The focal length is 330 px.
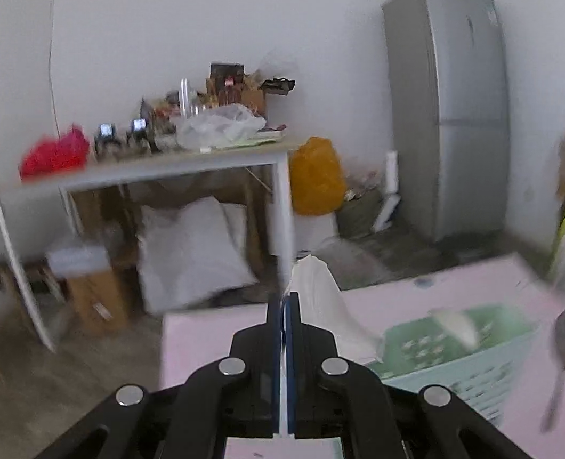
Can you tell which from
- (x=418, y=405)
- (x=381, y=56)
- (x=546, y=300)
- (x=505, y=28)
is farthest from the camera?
(x=381, y=56)

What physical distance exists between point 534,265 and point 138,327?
2.067 metres

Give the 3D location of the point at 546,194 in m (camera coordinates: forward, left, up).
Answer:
(1.498, -1.589, 0.200)

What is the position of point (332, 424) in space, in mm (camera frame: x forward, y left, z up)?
(67, -12, -46)

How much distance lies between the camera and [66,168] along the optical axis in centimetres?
97.7

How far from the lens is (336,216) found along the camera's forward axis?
1882 millimetres

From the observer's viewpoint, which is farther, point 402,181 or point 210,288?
point 402,181

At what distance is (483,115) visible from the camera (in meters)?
1.605

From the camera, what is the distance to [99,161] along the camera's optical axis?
3.692ft

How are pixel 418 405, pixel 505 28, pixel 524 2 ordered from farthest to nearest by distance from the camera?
pixel 505 28, pixel 524 2, pixel 418 405

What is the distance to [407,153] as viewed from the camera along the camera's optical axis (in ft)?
6.528

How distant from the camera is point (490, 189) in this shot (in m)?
1.765

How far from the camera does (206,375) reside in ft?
0.244

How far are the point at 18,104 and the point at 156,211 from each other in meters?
1.315

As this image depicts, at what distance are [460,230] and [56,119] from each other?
291.9cm

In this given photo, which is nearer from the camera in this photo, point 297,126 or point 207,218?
point 207,218

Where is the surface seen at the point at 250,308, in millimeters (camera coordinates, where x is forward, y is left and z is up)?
(577, 58, -143)

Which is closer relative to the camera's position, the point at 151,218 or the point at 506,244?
the point at 151,218

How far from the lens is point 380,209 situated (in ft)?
6.901

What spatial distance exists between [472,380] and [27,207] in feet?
7.381

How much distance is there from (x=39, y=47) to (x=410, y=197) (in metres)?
2.866

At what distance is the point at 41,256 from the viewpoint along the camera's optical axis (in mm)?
1616

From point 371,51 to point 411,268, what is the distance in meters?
1.484
